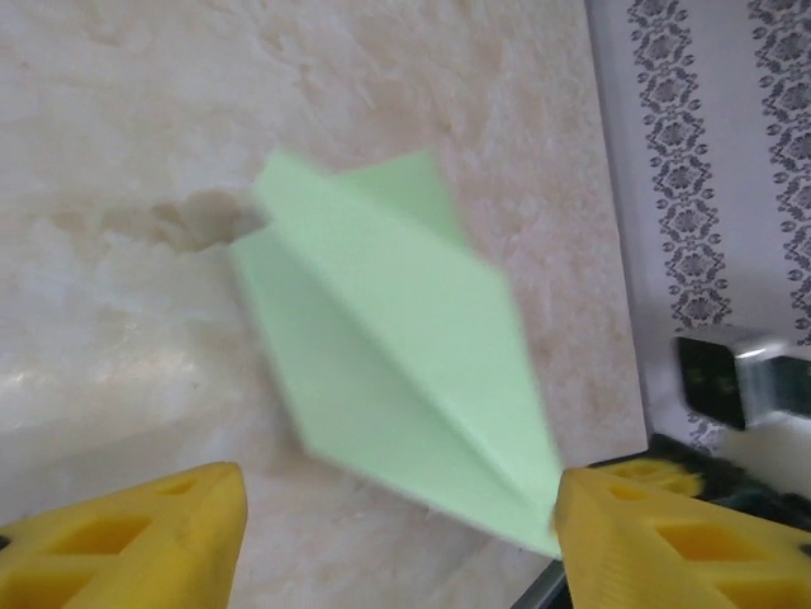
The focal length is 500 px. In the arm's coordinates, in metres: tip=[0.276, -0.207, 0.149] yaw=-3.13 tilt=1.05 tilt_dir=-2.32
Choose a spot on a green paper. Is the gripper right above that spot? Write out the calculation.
Green paper: at (393, 335)
Where the gripper would land: (110, 455)
Error right in the image ≈ 0.063 m
Error up in the image ≈ 0.044 m
Image right, in the arm's axes = (cos(yaw), sin(yaw)) = (cos(-3.13), sin(-3.13)) = (-1.000, -0.012)
Image up, in the arm's axes = (-sin(yaw), cos(yaw)) = (0.012, -1.000)
Move = error right × image right + error up × image up = 0.063 × (-1.000, -0.012) + 0.044 × (0.012, -1.000) = (-0.062, -0.045) m
New position = tip + move = (0.276, -0.207) + (-0.062, -0.045) = (0.214, -0.252) m
Length of the move = √((-0.062)² + (-0.045)²) = 0.077 m
Lined up (within 0.02 m)? 0.077 ≥ 0.02, so no
